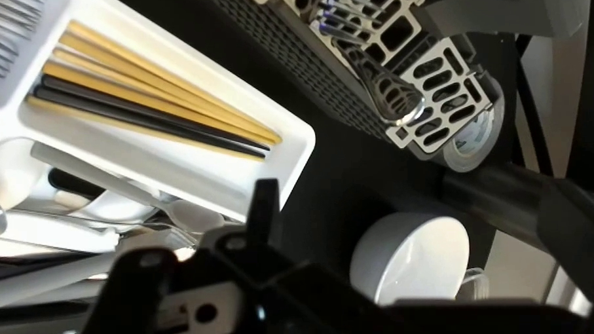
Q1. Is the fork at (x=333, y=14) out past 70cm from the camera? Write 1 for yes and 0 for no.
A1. 0

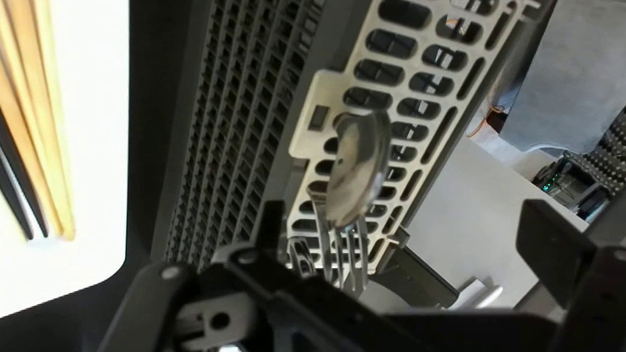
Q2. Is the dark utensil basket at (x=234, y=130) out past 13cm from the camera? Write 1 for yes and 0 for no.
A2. 1

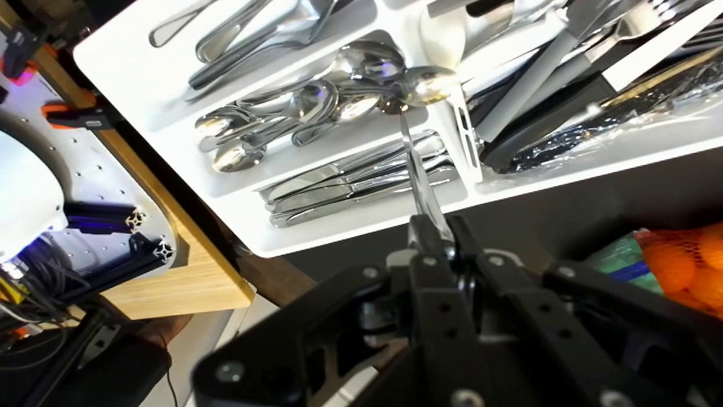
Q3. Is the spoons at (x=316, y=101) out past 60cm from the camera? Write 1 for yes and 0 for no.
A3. 0

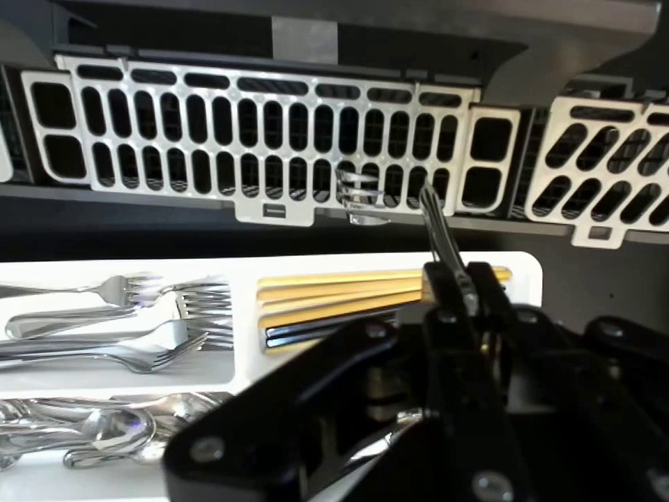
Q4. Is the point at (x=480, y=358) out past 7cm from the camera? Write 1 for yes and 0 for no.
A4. 1

